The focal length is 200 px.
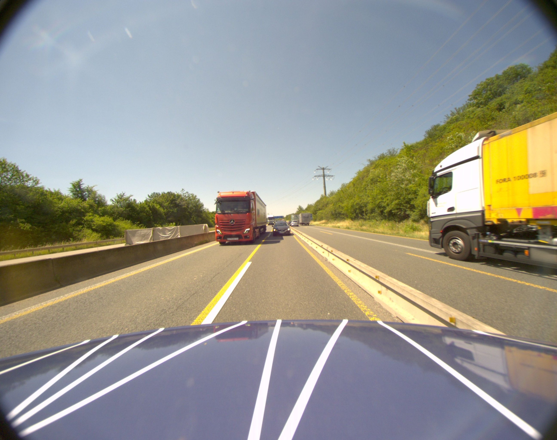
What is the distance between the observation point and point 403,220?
20.8 metres

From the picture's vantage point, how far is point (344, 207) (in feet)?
120

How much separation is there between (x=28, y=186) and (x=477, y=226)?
1690 inches

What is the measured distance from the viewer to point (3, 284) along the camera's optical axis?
4263 mm

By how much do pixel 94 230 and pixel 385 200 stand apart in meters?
41.4

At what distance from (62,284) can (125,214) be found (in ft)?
145

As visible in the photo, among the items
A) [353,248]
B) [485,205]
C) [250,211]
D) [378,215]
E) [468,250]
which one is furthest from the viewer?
[378,215]

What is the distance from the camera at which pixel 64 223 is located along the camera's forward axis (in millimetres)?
26546

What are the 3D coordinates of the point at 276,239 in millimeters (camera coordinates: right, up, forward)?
(-308, -1524, 16881)

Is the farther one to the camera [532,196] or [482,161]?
[482,161]

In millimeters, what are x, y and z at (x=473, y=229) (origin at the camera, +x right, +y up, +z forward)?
(5775, -212, 5825)

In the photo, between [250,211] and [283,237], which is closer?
[250,211]

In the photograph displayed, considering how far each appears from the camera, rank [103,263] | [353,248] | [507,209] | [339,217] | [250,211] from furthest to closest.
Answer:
[339,217], [250,211], [353,248], [103,263], [507,209]

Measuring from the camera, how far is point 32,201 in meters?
25.0

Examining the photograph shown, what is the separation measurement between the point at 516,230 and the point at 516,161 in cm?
168

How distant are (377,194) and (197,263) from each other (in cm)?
2474

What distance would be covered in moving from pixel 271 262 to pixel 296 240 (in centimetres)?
836

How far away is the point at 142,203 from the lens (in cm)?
4408

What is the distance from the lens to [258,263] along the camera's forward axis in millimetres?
7859

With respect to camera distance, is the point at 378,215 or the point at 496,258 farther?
the point at 378,215

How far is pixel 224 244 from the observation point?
14110mm

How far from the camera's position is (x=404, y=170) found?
932 inches

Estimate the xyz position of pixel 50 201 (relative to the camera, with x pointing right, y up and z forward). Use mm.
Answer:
(-30247, 2691, 25789)
